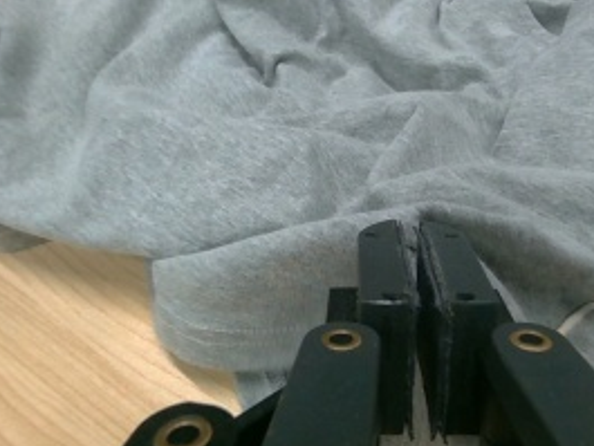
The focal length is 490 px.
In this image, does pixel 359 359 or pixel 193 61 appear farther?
pixel 193 61

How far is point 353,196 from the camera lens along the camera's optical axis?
19.6 centimetres

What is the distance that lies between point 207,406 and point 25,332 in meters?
0.174

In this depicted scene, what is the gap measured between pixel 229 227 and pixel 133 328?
0.057m

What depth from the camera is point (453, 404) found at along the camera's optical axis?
0.075m

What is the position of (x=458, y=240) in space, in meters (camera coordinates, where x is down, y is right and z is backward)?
(0.004, 0.034, -0.099)

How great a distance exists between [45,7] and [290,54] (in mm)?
150

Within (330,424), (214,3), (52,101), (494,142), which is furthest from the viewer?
(214,3)

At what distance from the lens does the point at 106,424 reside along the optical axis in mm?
180

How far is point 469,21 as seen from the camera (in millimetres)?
247

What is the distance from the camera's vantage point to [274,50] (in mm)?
255

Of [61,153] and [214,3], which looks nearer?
[61,153]

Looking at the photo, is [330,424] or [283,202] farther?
[283,202]

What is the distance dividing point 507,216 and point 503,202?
0.014 metres

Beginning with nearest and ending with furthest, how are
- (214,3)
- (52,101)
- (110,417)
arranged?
1. (110,417)
2. (52,101)
3. (214,3)

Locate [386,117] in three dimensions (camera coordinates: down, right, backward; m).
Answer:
(-0.047, 0.041, -0.216)

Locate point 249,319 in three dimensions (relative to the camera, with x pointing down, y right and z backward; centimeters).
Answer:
(3.3, -1.5, -16.9)

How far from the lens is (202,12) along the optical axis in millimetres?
285

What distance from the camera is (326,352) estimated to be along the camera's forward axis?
68 millimetres

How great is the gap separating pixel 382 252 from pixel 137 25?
9.78 inches

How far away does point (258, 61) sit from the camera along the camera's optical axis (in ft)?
0.855

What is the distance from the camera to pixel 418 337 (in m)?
0.092

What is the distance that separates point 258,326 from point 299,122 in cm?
10.0
